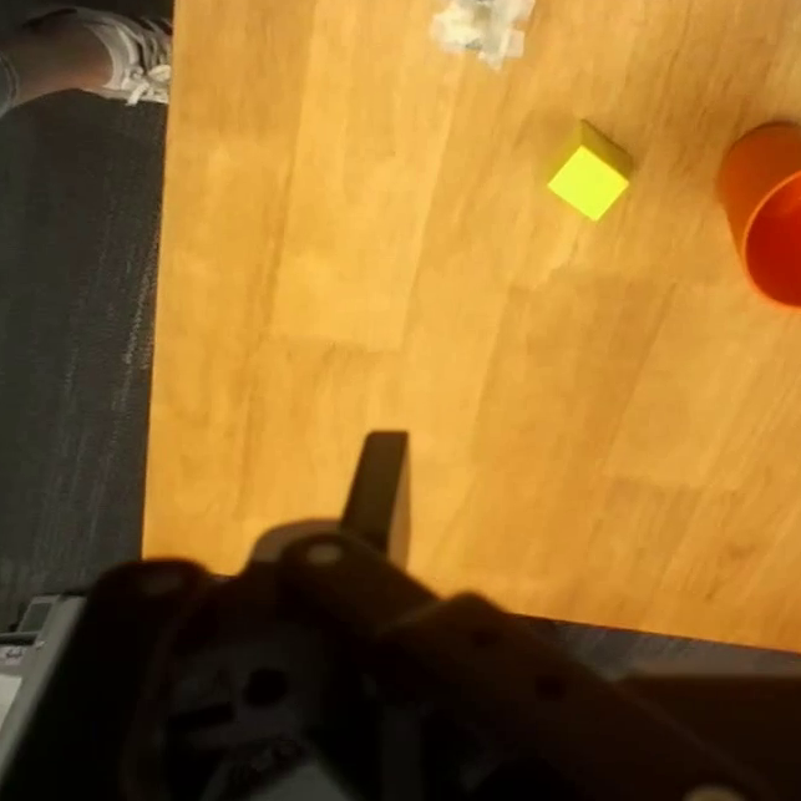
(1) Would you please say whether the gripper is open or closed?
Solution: It's hard to tell; it's in deep shadow.
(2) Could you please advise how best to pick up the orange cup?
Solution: Grip it gently, without squeezing hard.
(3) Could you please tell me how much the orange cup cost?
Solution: Can't tell from the photo.
(4) Let's figure out how wide the small yellow cube at pixel column 591, row 176 is. Use inches.
Solution: Roughly 1.4 inches.
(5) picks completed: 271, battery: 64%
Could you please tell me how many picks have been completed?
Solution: 271 picks have been completed.
